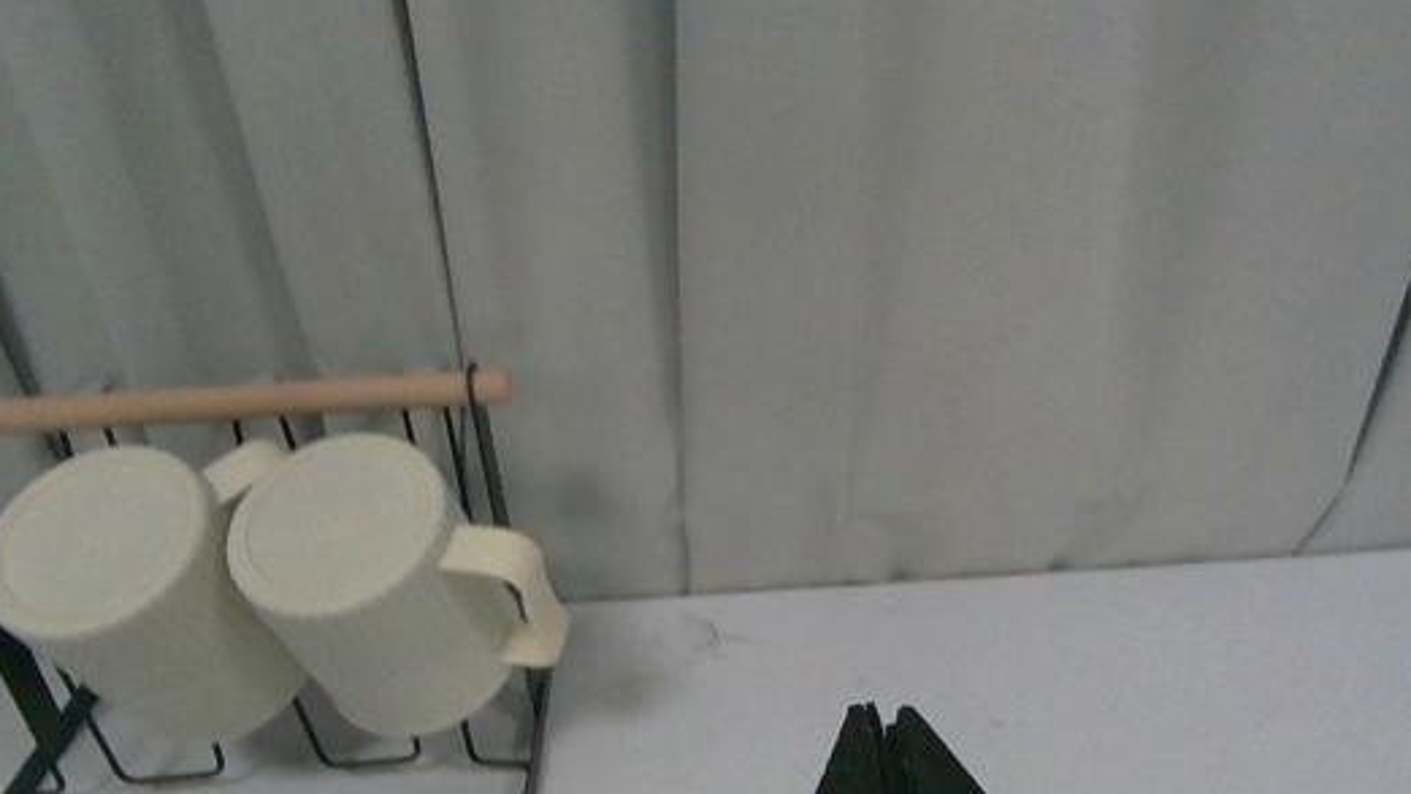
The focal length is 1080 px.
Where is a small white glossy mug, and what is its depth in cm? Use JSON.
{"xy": [104, 559], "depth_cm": 35.0}
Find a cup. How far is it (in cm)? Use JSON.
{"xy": [356, 554], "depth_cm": 35.4}
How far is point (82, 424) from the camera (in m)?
0.410
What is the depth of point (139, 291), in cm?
43.1
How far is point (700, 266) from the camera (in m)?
0.449
